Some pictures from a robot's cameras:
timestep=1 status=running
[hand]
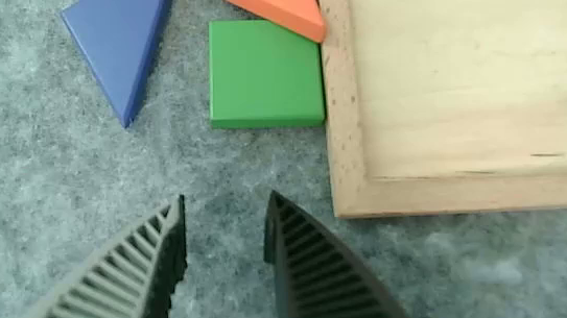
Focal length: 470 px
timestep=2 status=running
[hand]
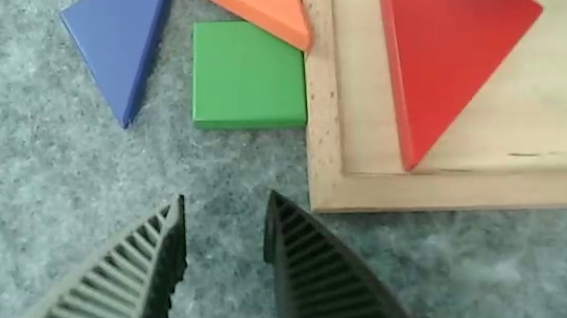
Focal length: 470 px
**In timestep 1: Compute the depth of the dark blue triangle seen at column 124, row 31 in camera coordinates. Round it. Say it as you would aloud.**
Six inches

